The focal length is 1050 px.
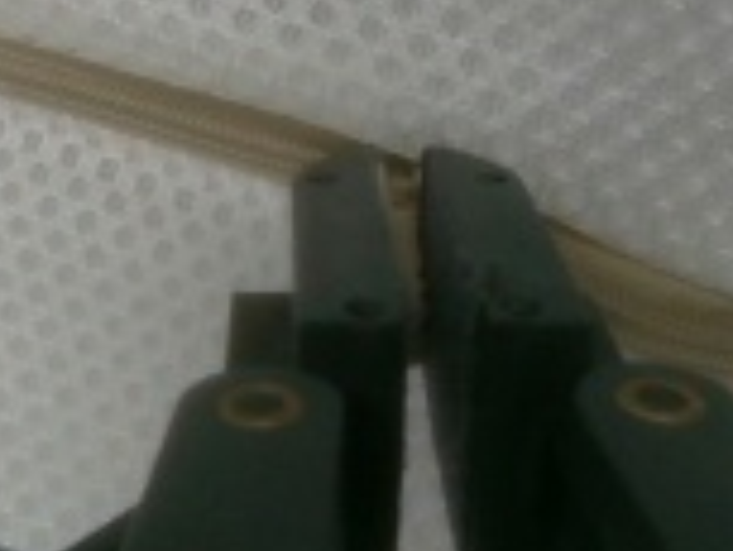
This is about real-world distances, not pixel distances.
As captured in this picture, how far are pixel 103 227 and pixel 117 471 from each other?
0.111 feet

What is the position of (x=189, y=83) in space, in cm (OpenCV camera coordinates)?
(-1.7, -1.9, 9.9)

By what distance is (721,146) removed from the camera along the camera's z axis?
0.329 feet

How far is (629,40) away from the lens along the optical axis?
0.316 feet

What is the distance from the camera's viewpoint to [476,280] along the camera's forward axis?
0.251 ft

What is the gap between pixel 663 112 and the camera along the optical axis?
0.10 metres

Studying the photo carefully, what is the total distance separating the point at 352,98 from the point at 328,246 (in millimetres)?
21

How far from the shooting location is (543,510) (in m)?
0.07

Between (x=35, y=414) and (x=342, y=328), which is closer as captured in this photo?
(x=342, y=328)

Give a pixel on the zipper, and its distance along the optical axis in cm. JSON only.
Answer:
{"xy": [11, 83], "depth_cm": 10.7}

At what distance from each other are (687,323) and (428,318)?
2.9 centimetres

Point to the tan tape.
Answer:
(400, 184)

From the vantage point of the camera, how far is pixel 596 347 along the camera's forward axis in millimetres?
73

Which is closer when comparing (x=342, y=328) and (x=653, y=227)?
(x=342, y=328)

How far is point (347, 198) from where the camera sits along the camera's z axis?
0.297 feet

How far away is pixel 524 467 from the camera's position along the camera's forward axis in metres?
0.07

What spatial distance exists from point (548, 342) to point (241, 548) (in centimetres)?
2.6

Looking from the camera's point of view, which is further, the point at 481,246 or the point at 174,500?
the point at 481,246

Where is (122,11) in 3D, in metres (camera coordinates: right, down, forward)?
(-0.025, -0.027, 0.103)
